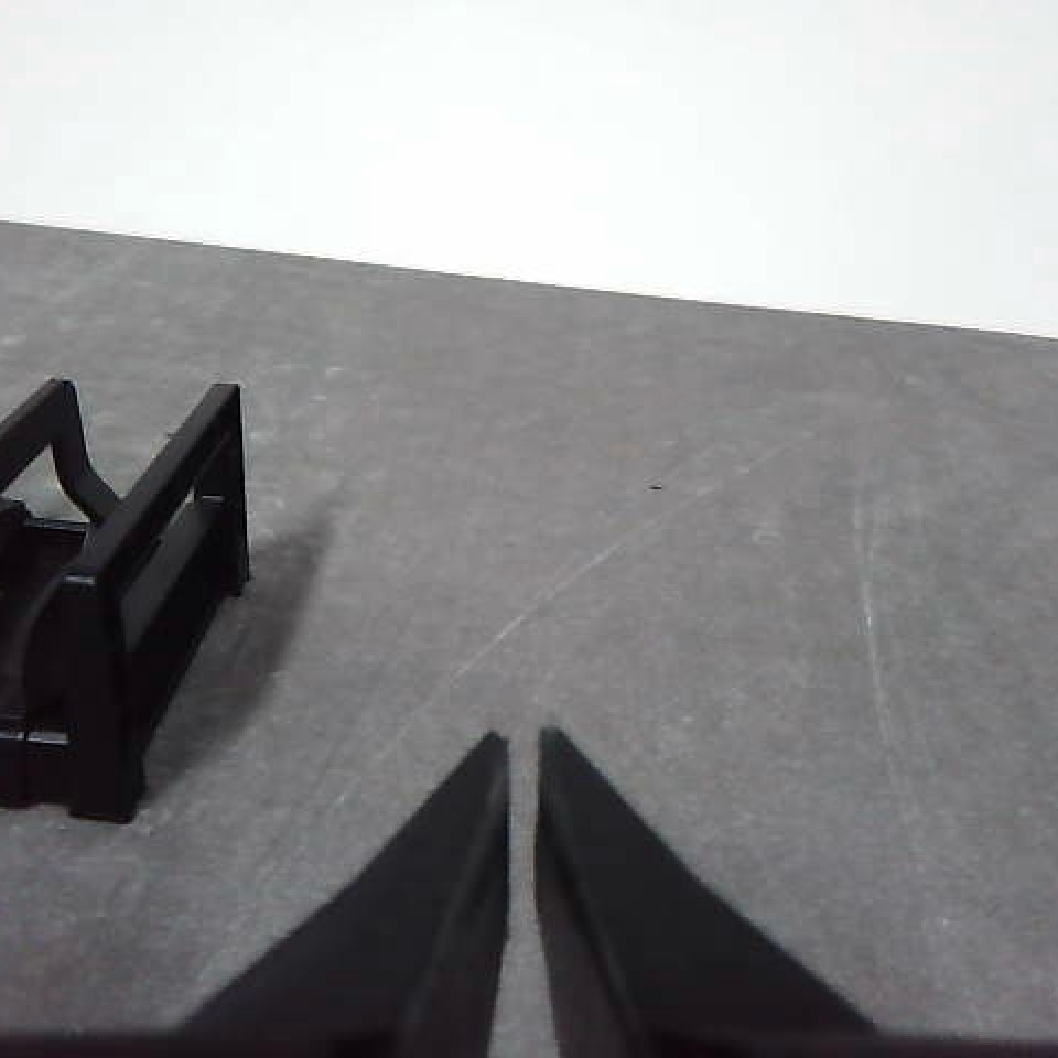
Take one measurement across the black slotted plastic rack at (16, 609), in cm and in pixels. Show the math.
Physical size ≈ 11.9 cm
Edge pixels: (5, 804), (29, 397)
Size in the image = sqrt((29 - 5)^2 + (804 - 397)^2) = 408 px
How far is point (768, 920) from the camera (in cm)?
26.4
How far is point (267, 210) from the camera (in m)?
0.694
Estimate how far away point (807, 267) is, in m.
0.706
